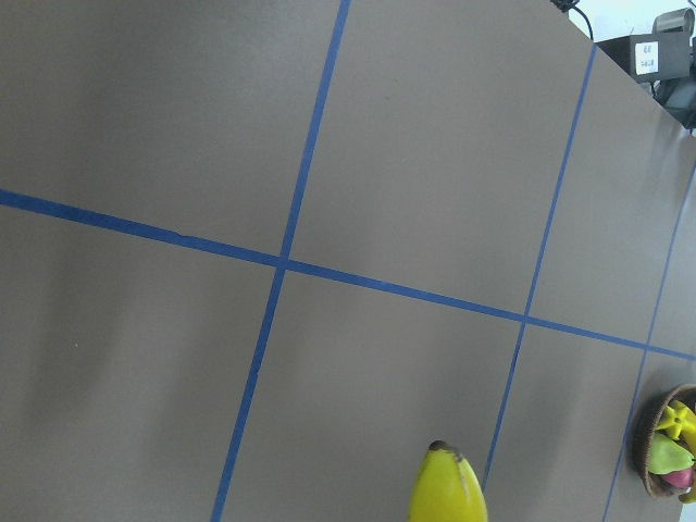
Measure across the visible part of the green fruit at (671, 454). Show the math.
True size ~ 6.3 cm
Endpoints: (665, 474), (676, 443)
Size in pixels = sqrt((676 - 665)**2 + (474 - 443)**2) = 33 px
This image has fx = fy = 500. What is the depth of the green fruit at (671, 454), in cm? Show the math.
Depth = focal length * true size / size in pixels = 500 * 6.3 / 33 = 95.5 cm
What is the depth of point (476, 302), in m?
0.64
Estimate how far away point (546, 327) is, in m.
0.73
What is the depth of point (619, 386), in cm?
89.4
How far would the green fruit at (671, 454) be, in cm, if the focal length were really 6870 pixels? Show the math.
Depth = focal length * true size / size in pixels = 6870 * 6.3 / 33 = 1311.5 cm
